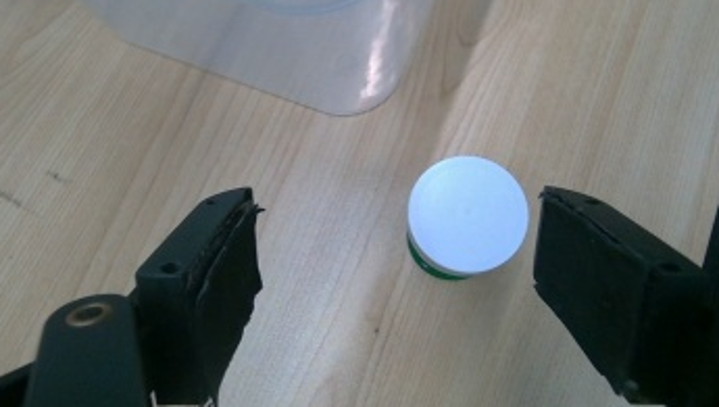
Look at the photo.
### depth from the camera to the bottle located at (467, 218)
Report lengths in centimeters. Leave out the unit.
15.3

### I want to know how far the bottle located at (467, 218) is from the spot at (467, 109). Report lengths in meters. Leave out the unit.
0.082

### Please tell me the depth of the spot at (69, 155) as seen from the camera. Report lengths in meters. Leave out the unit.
0.231

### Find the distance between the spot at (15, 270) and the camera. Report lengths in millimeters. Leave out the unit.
220

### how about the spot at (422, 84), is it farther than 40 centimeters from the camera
no

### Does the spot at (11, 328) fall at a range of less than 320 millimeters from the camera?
yes

